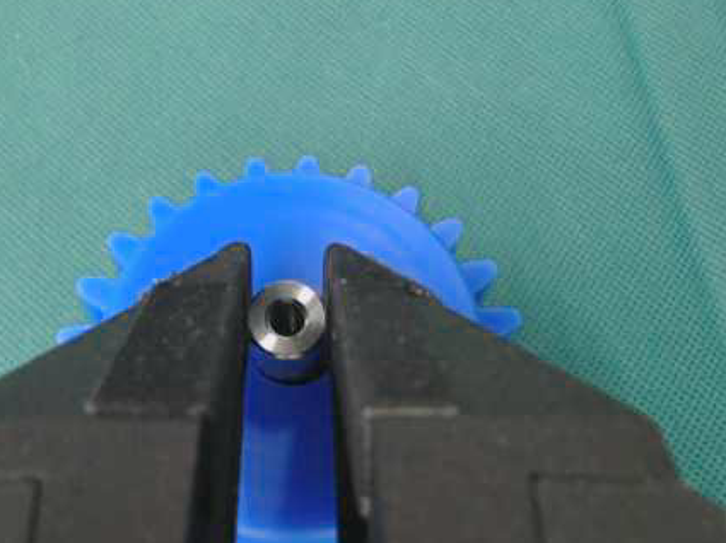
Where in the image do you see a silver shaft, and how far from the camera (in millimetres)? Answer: (289, 320), 147 mm
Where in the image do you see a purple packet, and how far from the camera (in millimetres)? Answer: I don't see any purple packet in this image.
